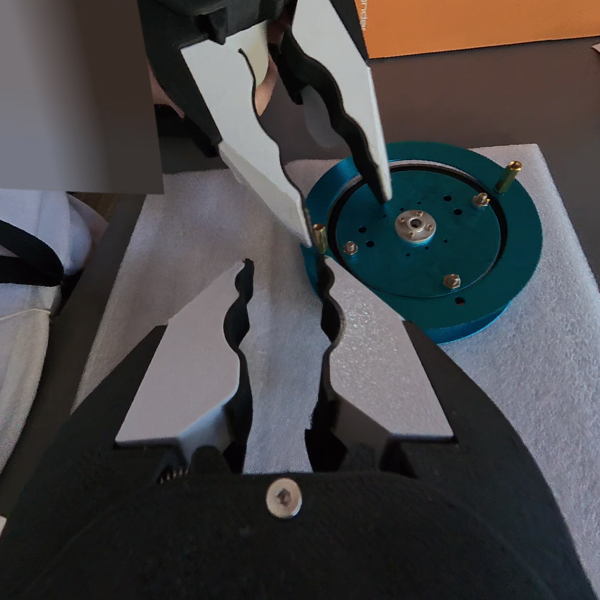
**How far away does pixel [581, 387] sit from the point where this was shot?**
14.5 centimetres

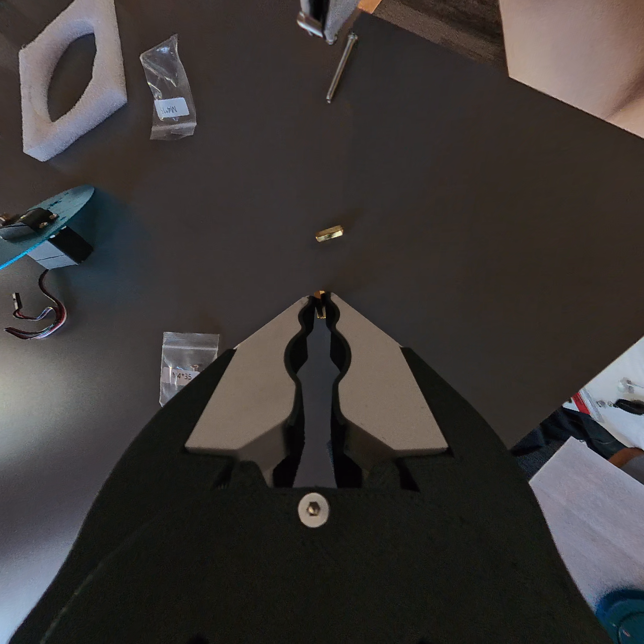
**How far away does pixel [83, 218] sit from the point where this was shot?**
23.4 centimetres

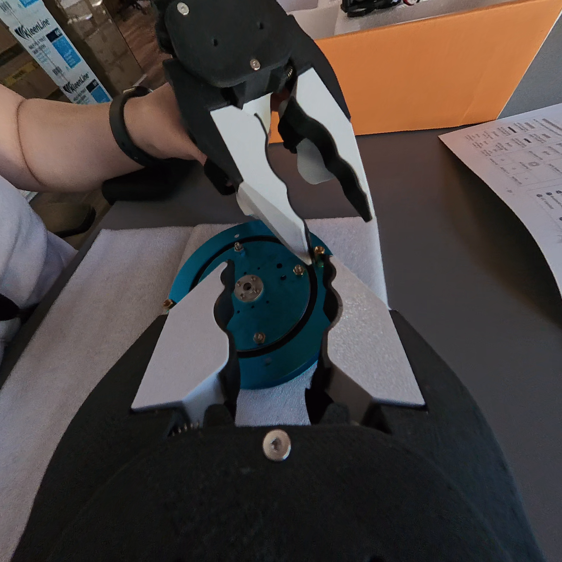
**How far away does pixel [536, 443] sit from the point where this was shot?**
11.8 centimetres

